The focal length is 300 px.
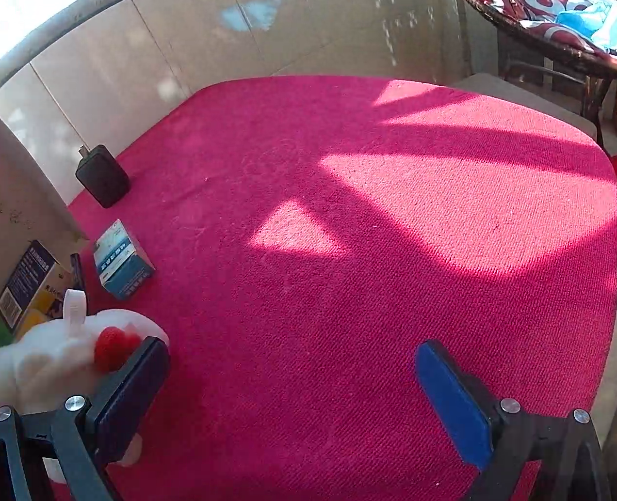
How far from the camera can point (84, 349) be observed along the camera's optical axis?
98 mm

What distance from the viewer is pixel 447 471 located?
82 mm

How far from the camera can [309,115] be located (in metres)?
0.268

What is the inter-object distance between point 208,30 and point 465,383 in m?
0.629

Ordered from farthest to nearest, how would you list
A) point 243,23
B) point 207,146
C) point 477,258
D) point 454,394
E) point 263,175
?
point 243,23 → point 207,146 → point 263,175 → point 477,258 → point 454,394

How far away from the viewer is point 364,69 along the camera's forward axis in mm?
792

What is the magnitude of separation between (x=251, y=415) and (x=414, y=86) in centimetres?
30.0

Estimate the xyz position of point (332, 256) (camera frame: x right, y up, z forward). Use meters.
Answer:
(0.013, -0.003, 0.162)

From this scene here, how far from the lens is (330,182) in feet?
0.653

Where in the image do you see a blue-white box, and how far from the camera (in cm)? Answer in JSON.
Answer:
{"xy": [121, 259], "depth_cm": 18.2}

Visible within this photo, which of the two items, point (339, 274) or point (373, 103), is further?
point (373, 103)

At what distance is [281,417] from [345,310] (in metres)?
0.058

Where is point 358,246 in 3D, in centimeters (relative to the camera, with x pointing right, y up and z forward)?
(2.7, 0.2, 16.1)

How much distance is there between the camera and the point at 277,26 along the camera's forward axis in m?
0.532

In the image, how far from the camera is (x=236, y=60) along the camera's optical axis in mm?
506

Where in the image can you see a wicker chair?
(562, 3)

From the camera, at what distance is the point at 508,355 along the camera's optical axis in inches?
3.99

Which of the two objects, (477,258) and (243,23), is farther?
(243,23)

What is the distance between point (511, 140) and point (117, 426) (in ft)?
0.875

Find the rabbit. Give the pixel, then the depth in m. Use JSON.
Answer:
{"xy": [48, 366], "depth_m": 0.082}

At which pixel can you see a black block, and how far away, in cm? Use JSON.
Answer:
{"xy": [102, 182], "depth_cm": 27.7}
